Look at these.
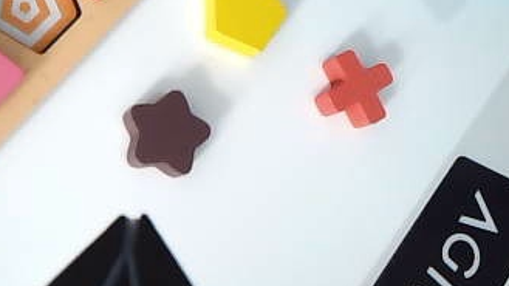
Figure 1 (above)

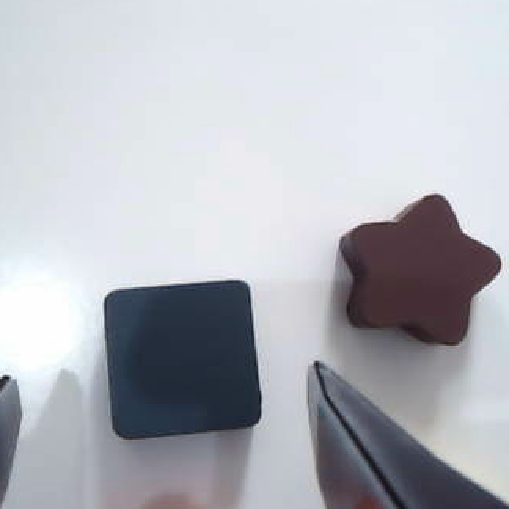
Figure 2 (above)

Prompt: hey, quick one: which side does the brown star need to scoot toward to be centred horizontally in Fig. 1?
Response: right

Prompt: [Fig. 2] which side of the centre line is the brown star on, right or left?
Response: right

